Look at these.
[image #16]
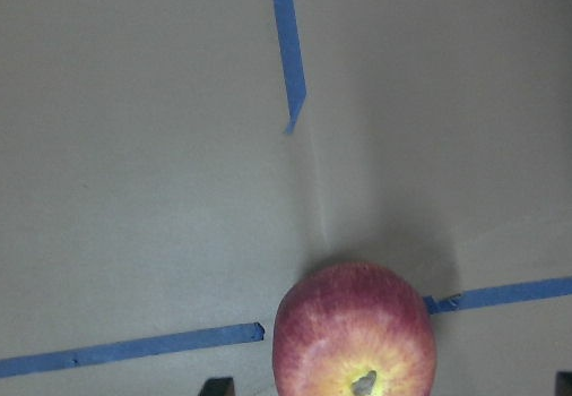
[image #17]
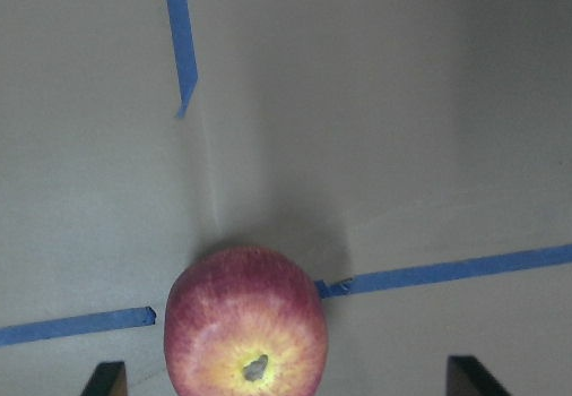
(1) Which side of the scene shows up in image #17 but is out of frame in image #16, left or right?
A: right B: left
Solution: A
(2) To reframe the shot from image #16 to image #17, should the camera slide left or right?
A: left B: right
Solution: B
